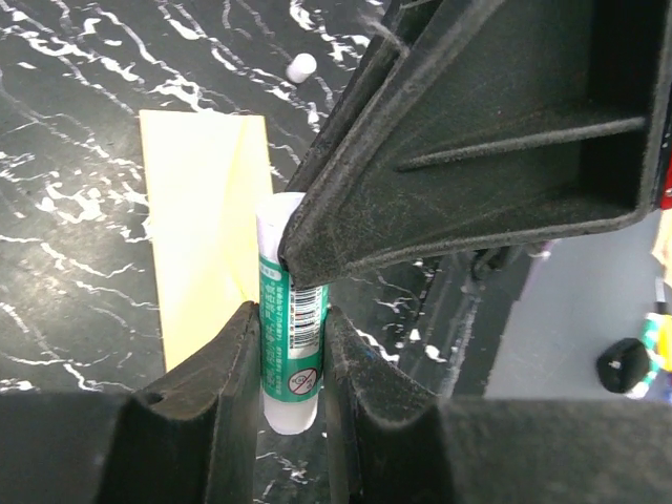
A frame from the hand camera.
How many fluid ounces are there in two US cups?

16 fluid ounces

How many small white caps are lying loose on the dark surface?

Just one

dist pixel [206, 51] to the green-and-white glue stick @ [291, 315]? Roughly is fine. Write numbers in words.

fourteen inches

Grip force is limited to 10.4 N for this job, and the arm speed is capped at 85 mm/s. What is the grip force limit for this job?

The grip force is limited to 10.4 N.

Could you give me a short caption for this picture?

A gripper holds a small tube above a dark, white-veined marble-patterned surface.

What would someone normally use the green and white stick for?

It is a glue stick, normally used for sticking paper and other light materials together.

